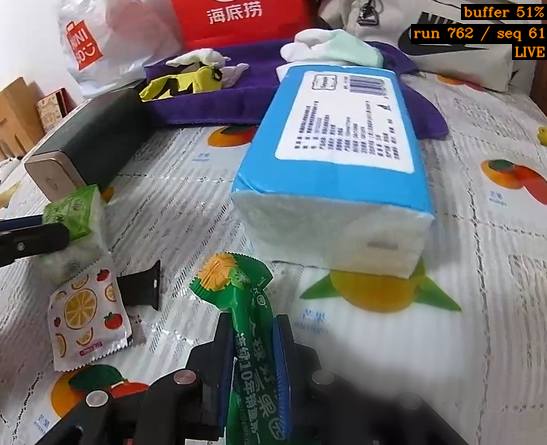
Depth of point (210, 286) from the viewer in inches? 4.7 inches
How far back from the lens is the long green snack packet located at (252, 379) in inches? 3.7 inches
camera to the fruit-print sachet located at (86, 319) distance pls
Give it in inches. 5.5 inches
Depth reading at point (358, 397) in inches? 2.6 inches
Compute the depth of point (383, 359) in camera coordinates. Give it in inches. 4.5 inches
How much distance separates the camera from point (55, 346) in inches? 5.1 inches
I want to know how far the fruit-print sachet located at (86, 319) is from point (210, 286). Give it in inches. 3.7 inches
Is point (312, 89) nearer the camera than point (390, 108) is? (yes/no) No
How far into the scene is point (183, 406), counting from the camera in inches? 2.4 inches
